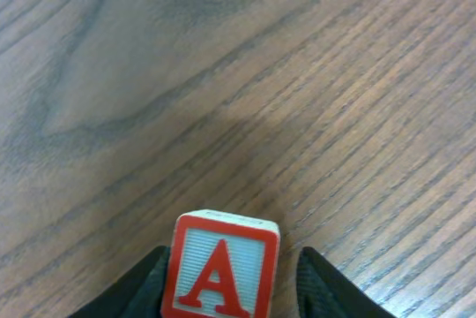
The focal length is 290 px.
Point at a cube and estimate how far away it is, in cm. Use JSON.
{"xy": [225, 246], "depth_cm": 8.1}
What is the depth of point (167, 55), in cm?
12.5
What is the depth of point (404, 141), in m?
0.108
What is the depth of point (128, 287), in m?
0.066
